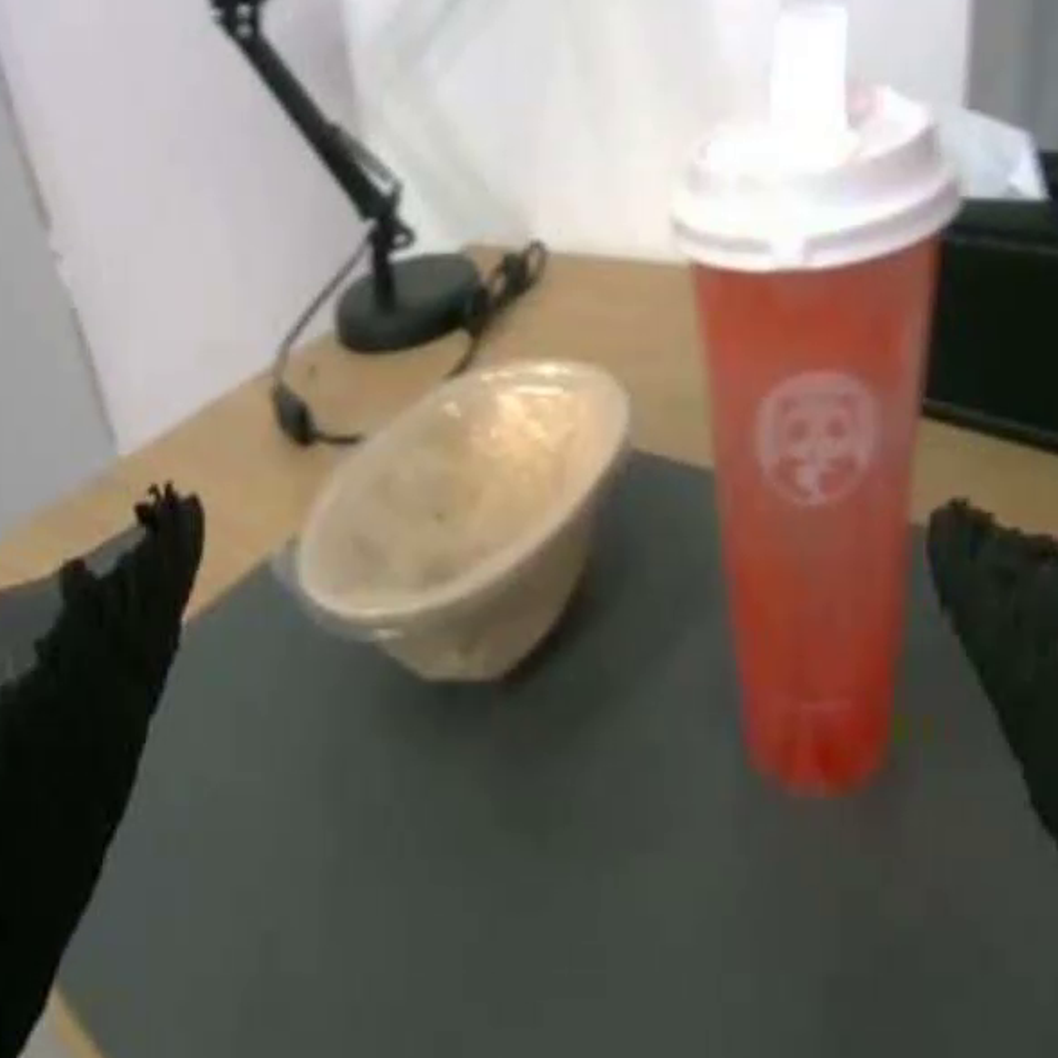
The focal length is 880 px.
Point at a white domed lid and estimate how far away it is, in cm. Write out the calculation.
Position in the image: (842, 179)
Opposite edges: (768, 113), (957, 202)
Apparent size = sqrt((957 - 768)^2 + (202 - 113)^2) = 209 px
Physical size ≈ 6.2 cm
Depth = focal length * physical size / apparent size = 880 * 6.2 / 209 = 26.1 cm
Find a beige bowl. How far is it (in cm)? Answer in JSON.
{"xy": [439, 551], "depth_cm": 48.3}
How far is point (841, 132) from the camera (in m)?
0.270
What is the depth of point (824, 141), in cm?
27.0
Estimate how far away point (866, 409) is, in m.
0.278
